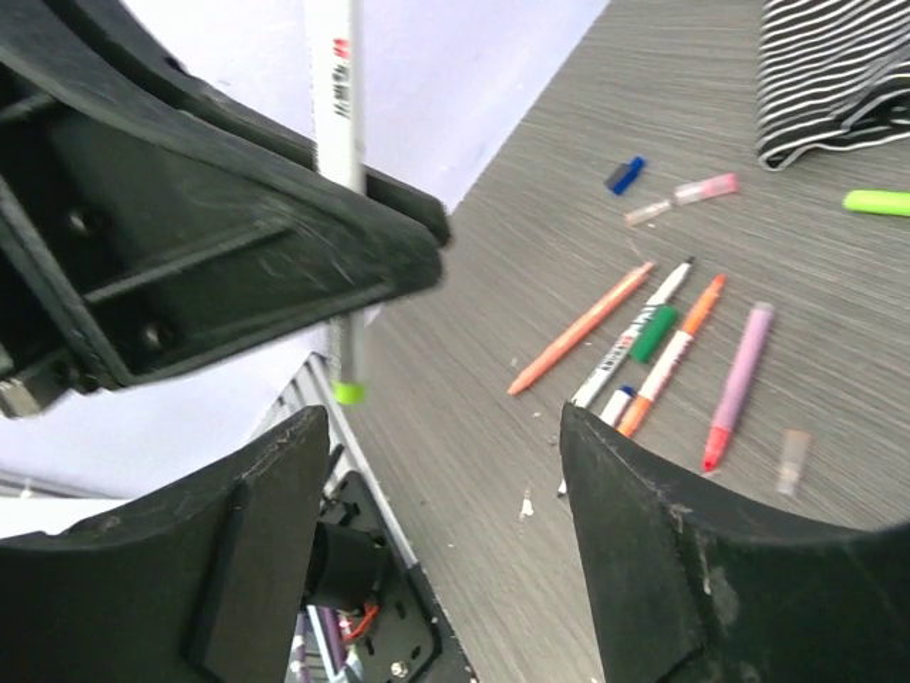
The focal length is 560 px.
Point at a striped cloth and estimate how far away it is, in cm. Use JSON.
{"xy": [832, 56], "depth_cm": 35.9}
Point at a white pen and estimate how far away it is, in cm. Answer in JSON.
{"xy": [612, 362], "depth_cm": 38.5}
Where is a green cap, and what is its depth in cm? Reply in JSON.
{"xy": [656, 330], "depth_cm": 36.9}
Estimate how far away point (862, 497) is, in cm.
26.4
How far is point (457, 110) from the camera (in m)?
0.620
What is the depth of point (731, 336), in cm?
34.0
